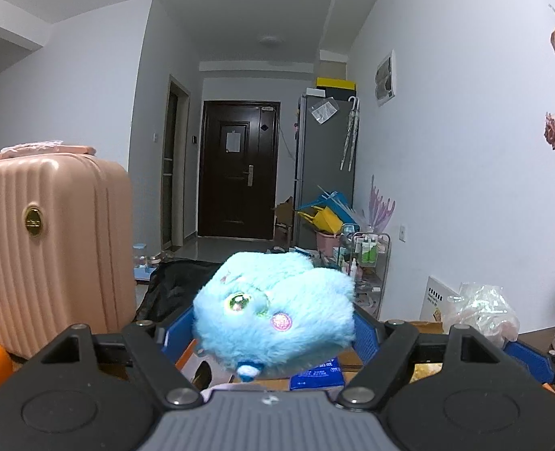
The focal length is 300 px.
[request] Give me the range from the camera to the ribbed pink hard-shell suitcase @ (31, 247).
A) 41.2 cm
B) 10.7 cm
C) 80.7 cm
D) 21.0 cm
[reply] D
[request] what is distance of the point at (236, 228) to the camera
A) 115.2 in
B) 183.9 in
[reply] B
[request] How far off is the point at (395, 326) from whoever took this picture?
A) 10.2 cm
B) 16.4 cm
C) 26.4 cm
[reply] A
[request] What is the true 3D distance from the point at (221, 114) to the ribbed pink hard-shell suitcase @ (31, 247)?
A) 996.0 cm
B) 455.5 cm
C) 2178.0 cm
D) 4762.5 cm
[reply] B
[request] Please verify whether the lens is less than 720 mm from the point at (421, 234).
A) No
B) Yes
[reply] A
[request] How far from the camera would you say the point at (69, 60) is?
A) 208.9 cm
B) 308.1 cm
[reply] A
